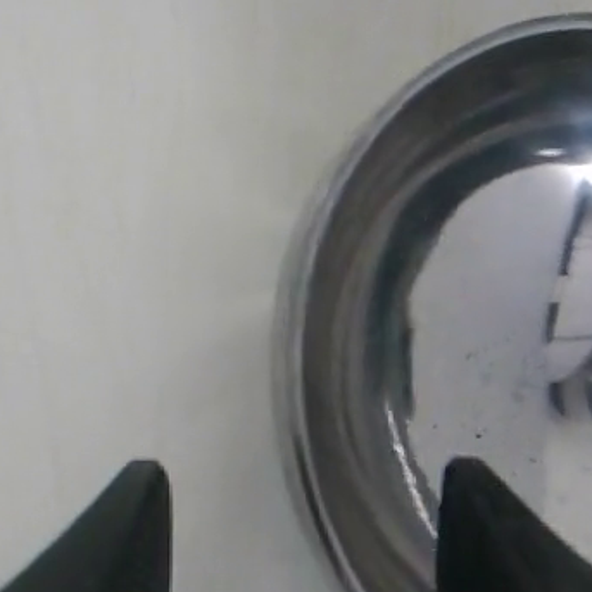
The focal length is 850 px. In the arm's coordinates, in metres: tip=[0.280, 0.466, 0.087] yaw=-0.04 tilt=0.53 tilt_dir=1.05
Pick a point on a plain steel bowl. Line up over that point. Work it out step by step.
Plain steel bowl: pixel (504, 328)
Going straight down, the gripper lands at: (216, 465)
Error right in the image ~ 0.073 m
Error up in the image ~ 0.034 m
Image right, in the arm's axes = (cos(yaw), sin(yaw)) = (cos(-0.04), sin(-0.04)) = (0.999, -0.040)
Image up, in the arm's axes = (-sin(yaw), cos(yaw)) = (0.040, 0.999)
Move = error right * image right + error up * image up = 0.073 * (0.999, -0.040) + 0.034 * (0.040, 0.999) = (0.074, 0.031) m
New position = tip + move = (0.280, 0.466) + (0.074, 0.031) = (0.354, 0.497) m
Length of the move = sqrt(0.074**2 + 0.031**2) = 0.080 m
Already lined up (within 0.02 m)? 0.080 >= 0.02, so no
